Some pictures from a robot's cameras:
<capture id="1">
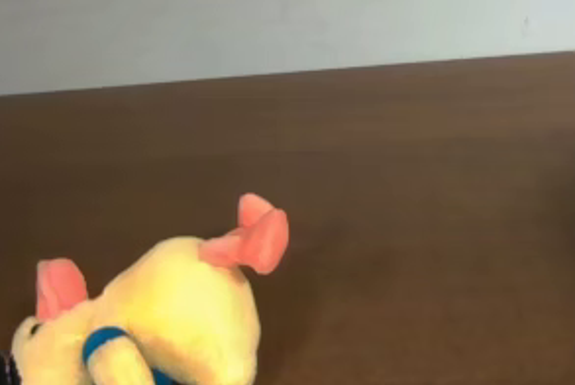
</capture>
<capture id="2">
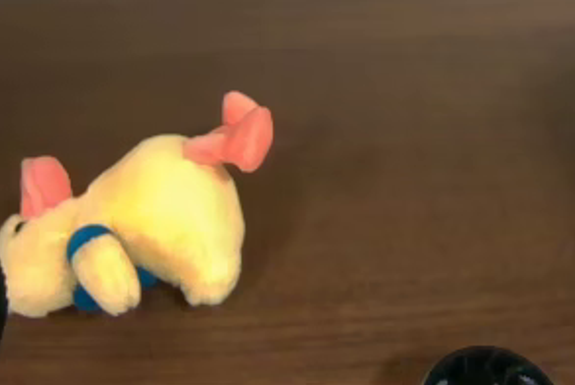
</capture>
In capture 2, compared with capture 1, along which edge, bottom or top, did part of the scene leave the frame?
Top.
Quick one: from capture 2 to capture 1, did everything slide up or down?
Down.
